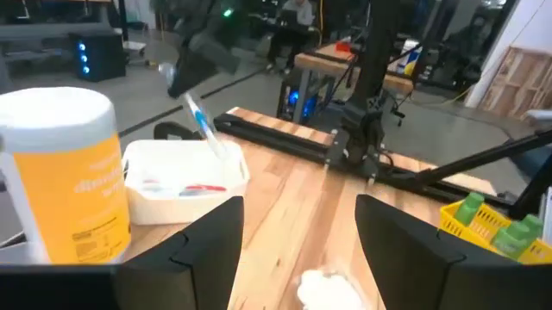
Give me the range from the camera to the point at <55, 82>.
About 310.5 centimetres from the camera.
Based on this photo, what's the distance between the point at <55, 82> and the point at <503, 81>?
617.2 centimetres
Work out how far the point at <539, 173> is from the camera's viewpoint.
The camera is 55.1 centimetres from the point at <539, 173>.
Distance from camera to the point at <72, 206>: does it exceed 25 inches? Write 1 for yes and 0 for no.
0
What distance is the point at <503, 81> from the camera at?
The point at <503, 81> sits about 433.2 centimetres away.
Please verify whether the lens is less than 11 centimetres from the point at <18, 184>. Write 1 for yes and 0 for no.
0
